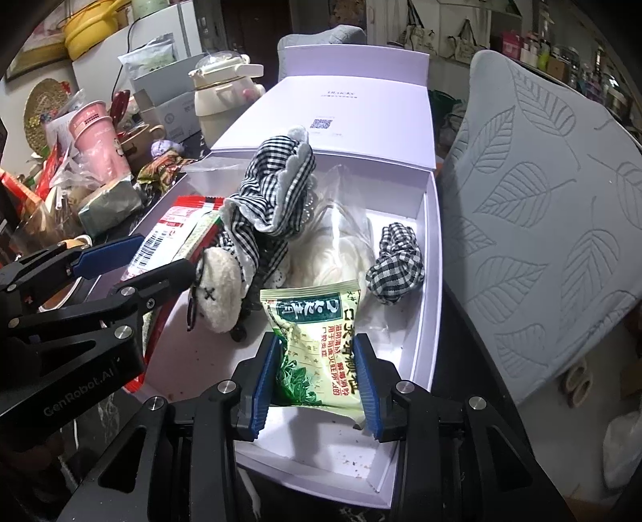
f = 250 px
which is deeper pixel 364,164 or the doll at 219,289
pixel 364,164
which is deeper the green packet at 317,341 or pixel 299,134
pixel 299,134
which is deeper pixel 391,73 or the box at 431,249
pixel 391,73
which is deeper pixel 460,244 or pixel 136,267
pixel 460,244
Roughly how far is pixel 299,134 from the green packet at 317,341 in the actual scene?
13.1 centimetres
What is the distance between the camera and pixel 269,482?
10.7 centimetres
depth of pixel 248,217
13.1 centimetres
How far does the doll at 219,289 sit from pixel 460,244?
37.4 centimetres
